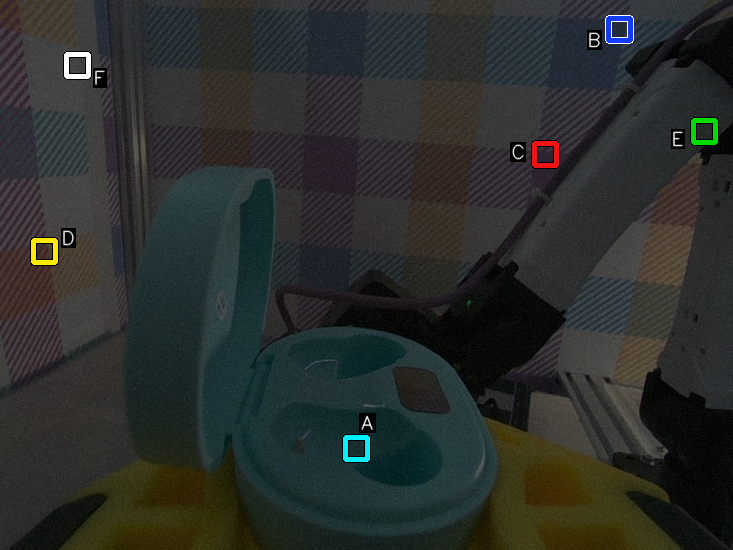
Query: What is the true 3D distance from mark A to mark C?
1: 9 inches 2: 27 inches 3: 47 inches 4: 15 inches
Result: 2: 27 inches
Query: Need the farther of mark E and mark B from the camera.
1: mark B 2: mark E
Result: 1: mark B
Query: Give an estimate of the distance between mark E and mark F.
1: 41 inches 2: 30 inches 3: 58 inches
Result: 2: 30 inches
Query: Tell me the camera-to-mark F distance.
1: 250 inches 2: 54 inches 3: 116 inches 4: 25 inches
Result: 4: 25 inches
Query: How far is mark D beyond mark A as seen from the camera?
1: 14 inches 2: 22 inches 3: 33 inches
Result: 2: 22 inches
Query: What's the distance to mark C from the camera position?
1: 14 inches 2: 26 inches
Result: 2: 26 inches
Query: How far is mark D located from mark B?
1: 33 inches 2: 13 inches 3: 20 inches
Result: 1: 33 inches
